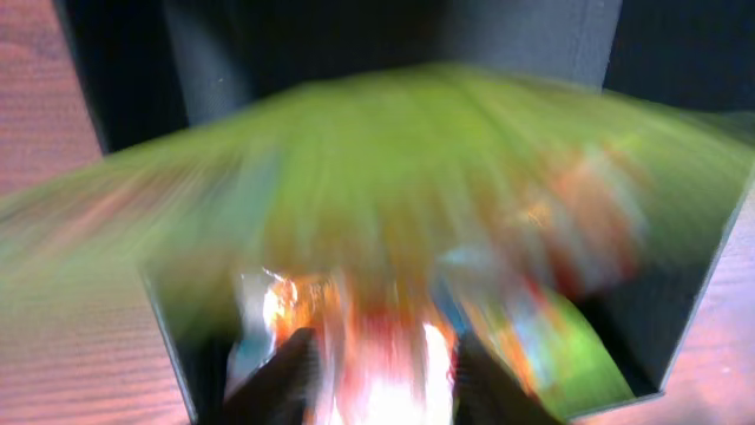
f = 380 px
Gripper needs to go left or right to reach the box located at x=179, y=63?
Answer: Left
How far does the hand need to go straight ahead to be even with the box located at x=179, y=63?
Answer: Around 81 millimetres
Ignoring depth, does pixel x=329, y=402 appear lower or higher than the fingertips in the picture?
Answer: Lower
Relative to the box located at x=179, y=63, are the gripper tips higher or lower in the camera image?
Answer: Lower
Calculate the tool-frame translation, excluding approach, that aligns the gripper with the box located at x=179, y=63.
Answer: Left by 74 millimetres, then up by 60 millimetres
